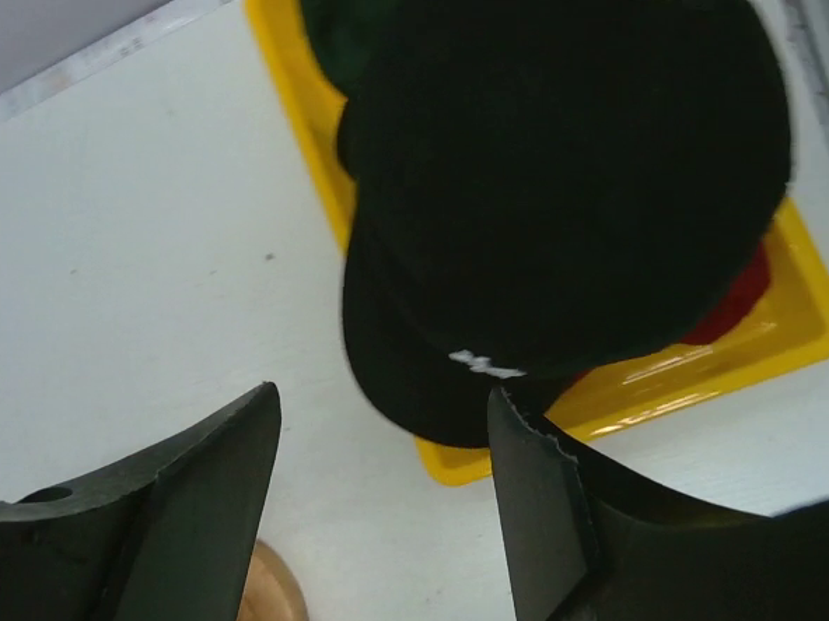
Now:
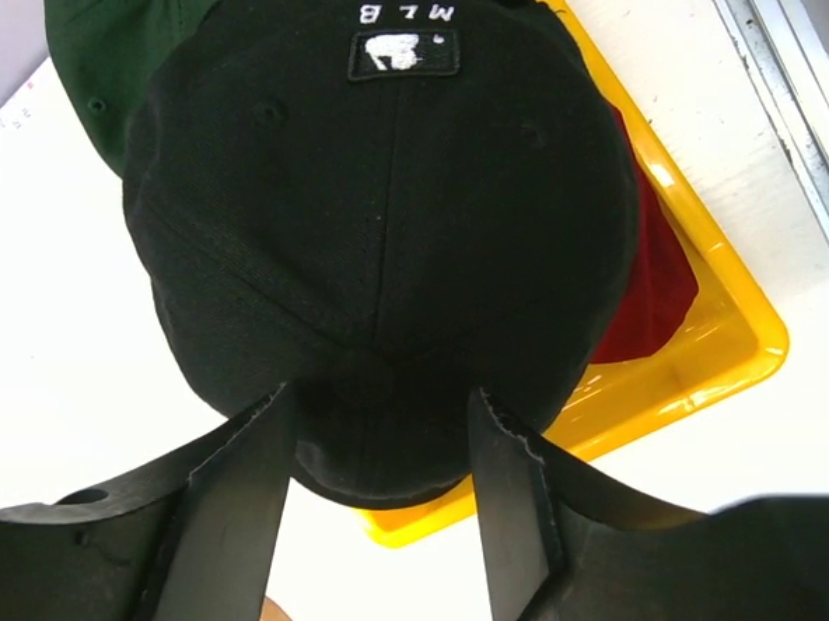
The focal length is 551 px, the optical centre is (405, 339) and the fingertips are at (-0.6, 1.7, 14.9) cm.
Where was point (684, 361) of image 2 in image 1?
[747, 347]
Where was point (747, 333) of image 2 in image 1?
[814, 318]
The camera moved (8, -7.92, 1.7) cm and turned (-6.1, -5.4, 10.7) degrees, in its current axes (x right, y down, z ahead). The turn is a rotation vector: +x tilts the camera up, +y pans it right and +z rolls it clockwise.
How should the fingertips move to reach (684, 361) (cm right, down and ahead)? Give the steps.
Match in image 1: (747, 347)
Lens distortion: small
Without the rotation = (747, 347) rotated by (6.1, 5.4, -10.7) degrees = (817, 213)
Parallax in y = 213 − 361 = -148 px
Pixels from centre = 213 − 339 = -126 px
Depth = (focal length × move down − pixels from centre × move ahead) / parallax = (551 × (-7.92) − (-126) × 1.7) / (-148) = (-4363.92 − (-214.2)) / (-148) = -4149.72 / (-148) = 28.0 cm
Right of the camera = (x − centre x) × depth / focal length = (684 − 405) × 28.0 / 551 = 14.2 cm
Down from the camera = (y − centre y) × depth / focal length = (361 − 339) × 28.0 / 551 = 1.1 cm
From the fingertips = (right, down, depth) − fingertips = (14.2, 1.1, 28.0) − (-0.6, 1.7, 14.9) = (14.8, -0.6, 13.1) cm
If I closed now, would that point be between the fingertips? no
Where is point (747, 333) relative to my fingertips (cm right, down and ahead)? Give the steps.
Match in image 1: (814, 318)
Lens distortion: small
Without the rotation = (814, 318) rotated by (6.1, 5.4, -10.7) degrees = (891, 166)
Parallax in y = 166 − 333 = -167 px
Pixels from centre = 166 − 339 = -173 px
Depth = (focal length × move down − pixels from centre × move ahead) / parallax = (551 × (-7.92) − (-173) × 1.7) / (-167) = (-4363.92 − (-294.1)) / (-167) = -4069.82 / (-167) = 24.4 cm
Right of the camera ≈ 15.3 cm
Down from the camera ≈ -0.3 cm
From the fingertips = (right, down, depth) − fingertips = (15.3, -0.3, 24.4) − (-0.6, 1.7, 14.9) = (15.9, -2.0, 9.5) cm
If I closed now, would that point be between the fingertips? no
